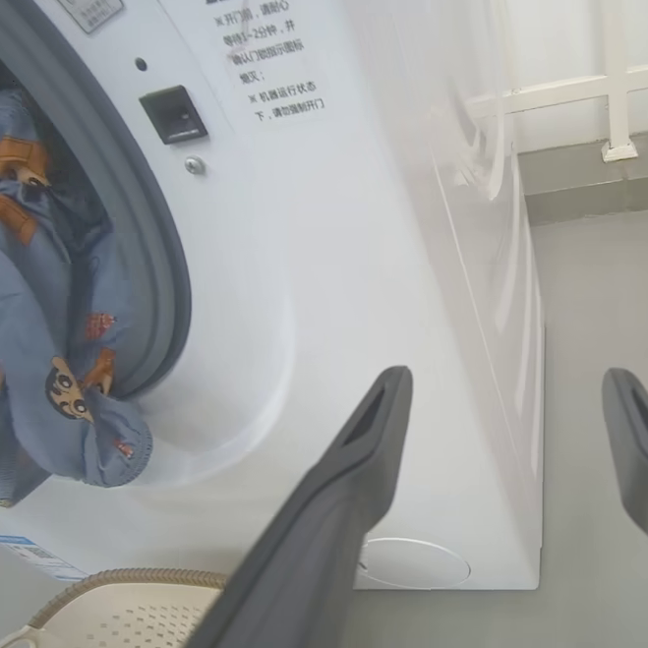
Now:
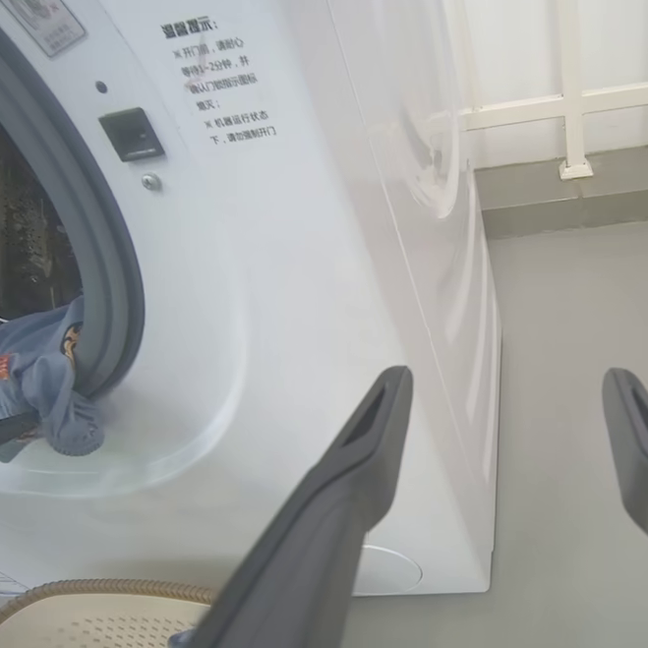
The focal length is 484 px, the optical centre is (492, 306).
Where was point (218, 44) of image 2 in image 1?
[262, 8]
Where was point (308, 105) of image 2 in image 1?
[358, 73]
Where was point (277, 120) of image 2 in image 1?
[326, 92]
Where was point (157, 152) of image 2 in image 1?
[200, 133]
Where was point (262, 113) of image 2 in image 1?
[309, 84]
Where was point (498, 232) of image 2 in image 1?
[541, 218]
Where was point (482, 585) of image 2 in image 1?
[531, 582]
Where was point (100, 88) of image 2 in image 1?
[140, 65]
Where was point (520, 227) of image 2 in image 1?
[563, 212]
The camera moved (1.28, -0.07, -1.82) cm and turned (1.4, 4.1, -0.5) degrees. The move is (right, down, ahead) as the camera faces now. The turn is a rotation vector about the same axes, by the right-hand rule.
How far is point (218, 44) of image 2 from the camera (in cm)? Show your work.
Match in image 1: (262, 8)
Lens distortion: too large to triangulate
Depth ≈ 17.0 cm
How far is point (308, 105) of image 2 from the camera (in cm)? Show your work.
Match in image 1: (358, 73)
Lens distortion: small
With the camera's turn undone = (358, 73) rotated by (-1.4, -4.1, 0.5) degrees = (324, 81)
Shift in y = 81 - 105 = -24 px
Pixels from centre = 81 - 306 = -225 px
Depth = (focal length * move down - pixels from centre * move ahead) / shift = (484 * (-0.07) - (-225) * (-1.82)) / (-24) = (-33.88 - 409.5) / (-24) = -443.38 / (-24) = 18.5 cm
